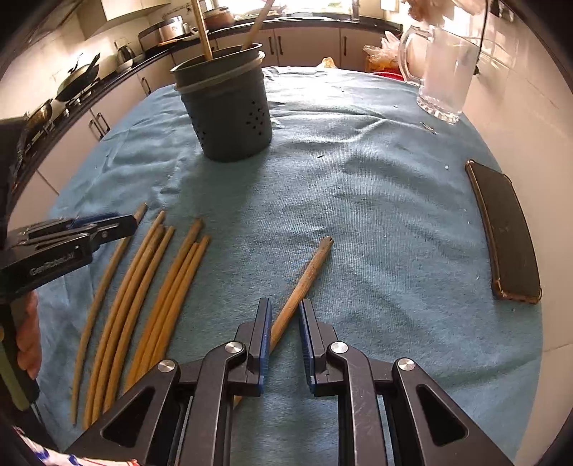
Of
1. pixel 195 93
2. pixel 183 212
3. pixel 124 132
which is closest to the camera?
pixel 195 93

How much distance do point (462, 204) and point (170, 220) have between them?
26.9cm

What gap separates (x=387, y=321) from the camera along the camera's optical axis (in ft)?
0.393

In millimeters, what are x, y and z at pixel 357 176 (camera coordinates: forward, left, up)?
(176, -64, 61)

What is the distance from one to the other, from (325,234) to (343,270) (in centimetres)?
2.9

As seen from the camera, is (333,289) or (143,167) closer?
(333,289)

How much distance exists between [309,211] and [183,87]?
0.146 metres

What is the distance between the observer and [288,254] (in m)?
0.148

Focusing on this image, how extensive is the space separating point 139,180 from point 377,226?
25.0 cm

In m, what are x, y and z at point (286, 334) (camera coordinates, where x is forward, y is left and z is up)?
(0.124, -0.002, -0.052)

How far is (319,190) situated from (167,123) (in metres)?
0.272

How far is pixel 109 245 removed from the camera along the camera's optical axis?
17.0 centimetres

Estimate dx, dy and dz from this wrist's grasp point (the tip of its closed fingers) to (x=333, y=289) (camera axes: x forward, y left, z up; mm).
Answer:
(5, -31, 10)

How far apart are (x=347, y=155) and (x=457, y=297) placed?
0.507 feet

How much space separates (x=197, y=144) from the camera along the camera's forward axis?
8.73 inches

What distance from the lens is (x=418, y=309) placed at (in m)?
0.120

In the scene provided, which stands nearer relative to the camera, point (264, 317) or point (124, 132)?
point (264, 317)

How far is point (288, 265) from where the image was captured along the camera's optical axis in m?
0.145

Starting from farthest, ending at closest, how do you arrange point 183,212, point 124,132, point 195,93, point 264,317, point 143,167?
point 124,132 > point 143,167 > point 183,212 > point 195,93 > point 264,317

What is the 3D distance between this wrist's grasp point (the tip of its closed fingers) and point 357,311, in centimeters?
4.5

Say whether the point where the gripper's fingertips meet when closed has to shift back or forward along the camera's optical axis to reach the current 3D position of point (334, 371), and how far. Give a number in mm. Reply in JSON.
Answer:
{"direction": "back", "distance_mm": 60}

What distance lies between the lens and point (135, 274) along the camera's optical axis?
145mm

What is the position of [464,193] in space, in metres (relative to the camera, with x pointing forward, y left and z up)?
(0.160, -0.183, 0.054)

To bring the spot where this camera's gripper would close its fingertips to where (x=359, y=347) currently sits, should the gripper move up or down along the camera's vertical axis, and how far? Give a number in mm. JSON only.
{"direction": "down", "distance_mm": 22}

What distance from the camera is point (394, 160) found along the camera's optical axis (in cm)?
18.2

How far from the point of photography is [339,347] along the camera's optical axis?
77mm

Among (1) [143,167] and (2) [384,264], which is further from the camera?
(1) [143,167]
